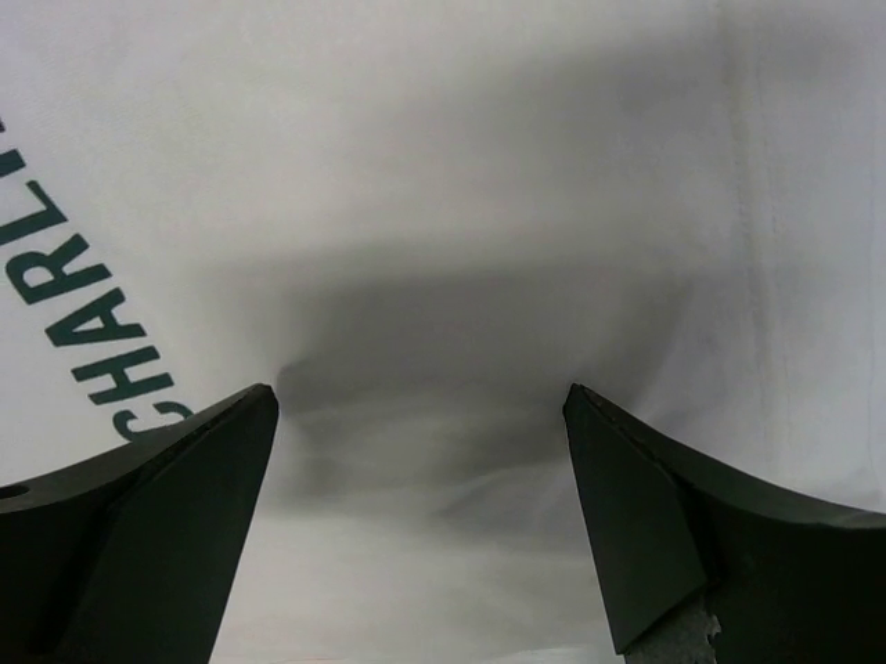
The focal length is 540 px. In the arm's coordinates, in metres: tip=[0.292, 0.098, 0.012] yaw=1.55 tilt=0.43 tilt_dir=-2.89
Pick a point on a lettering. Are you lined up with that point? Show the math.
Lettering: at (62, 282)
Going straight down, the gripper lands at: (422, 394)
Offset right in the image ≈ -0.099 m
Offset up in the image ≈ 0.029 m
Image right, in the arm's axes = (cos(yaw), sin(yaw)) = (cos(1.55), sin(1.55)) = (0.021, 1.000)
Image up, in the arm's axes = (-sin(yaw), cos(yaw)) = (-1.000, 0.021)
Move = offset right × image right + offset up × image up = -0.099 × (0.021, 1.000) + 0.029 × (-1.000, 0.021) = (-0.031, -0.098) m
New position = tip + move = (0.292, 0.098) + (-0.031, -0.098) = (0.261, 0.000) m
Length of the move = √((-0.031)² + (-0.098)²) = 0.103 m
Lined up (within 0.02 m)? 0.103 ≥ 0.02, so no
